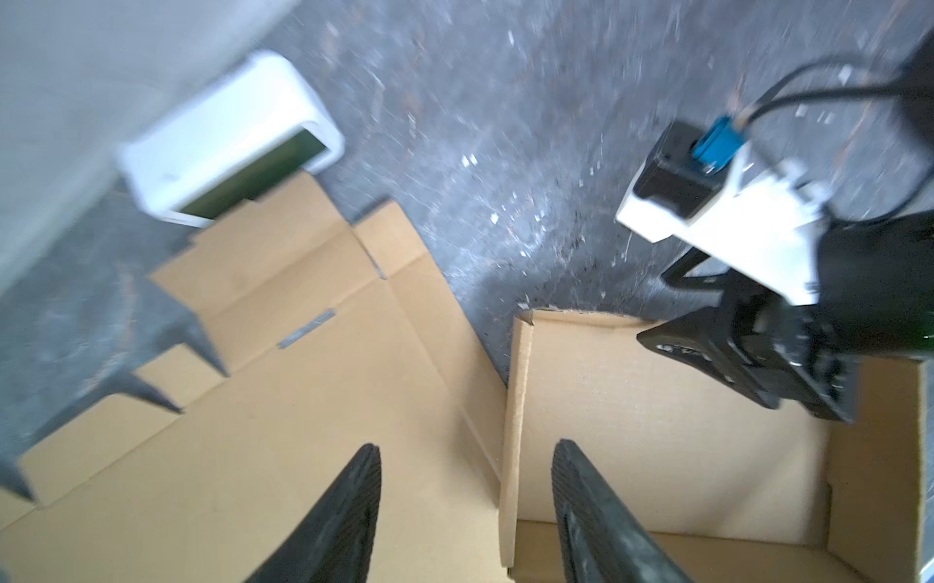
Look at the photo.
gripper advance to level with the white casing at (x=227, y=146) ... 17.3 centimetres.
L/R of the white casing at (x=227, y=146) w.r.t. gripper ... Left.
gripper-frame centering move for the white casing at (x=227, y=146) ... Left by 15.8 centimetres, up by 6.2 centimetres.
